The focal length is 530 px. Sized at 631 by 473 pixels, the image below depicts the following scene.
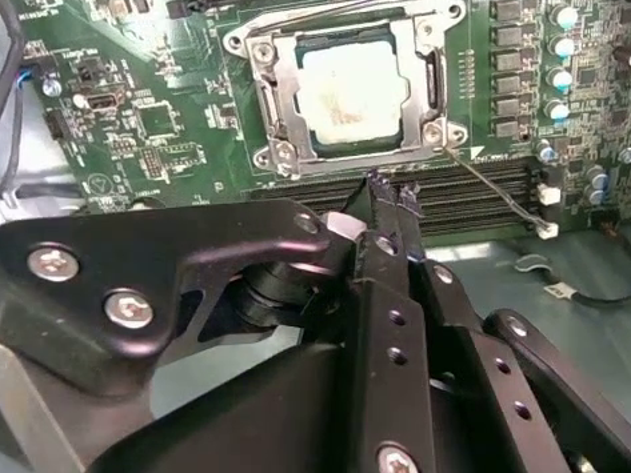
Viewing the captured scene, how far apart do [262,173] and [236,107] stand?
1.39 inches

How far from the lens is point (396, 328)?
0.089m

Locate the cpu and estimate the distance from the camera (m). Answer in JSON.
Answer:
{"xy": [344, 95], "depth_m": 0.231}

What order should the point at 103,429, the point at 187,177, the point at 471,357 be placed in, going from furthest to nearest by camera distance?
the point at 187,177, the point at 471,357, the point at 103,429

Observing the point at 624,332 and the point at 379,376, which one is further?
the point at 624,332

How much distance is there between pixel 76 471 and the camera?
0.062 meters

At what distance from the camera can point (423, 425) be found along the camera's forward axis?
70 millimetres

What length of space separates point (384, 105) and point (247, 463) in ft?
0.639

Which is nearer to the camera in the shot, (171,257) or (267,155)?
(171,257)

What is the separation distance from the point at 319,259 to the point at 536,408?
0.165 ft

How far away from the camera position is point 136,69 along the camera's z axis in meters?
0.239

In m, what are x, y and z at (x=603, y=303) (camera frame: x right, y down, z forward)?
(0.128, 0.030, 0.227)

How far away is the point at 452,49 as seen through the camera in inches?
8.87

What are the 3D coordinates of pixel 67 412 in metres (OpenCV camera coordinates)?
(-0.030, 0.022, 0.066)

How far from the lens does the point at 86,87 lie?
24.4cm

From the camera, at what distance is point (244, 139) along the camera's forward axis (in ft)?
0.832

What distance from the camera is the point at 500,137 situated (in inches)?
9.67

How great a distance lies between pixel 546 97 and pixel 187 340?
8.11 inches
